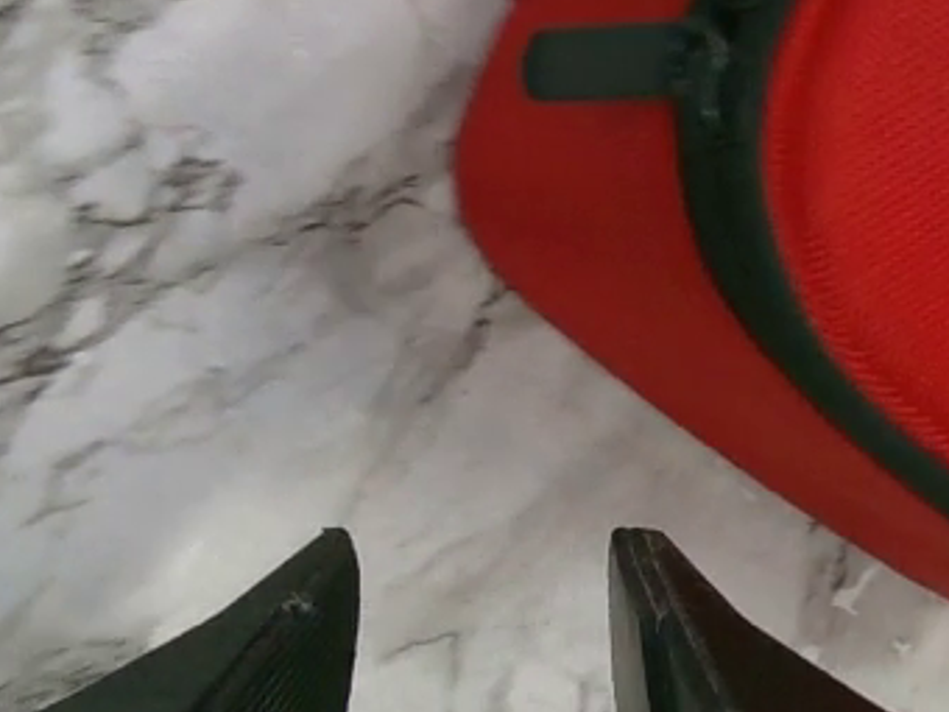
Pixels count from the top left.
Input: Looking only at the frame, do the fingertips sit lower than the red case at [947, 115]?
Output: yes
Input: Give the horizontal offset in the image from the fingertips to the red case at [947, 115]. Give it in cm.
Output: right 6.3 cm
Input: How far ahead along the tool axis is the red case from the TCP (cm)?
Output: 4.4 cm
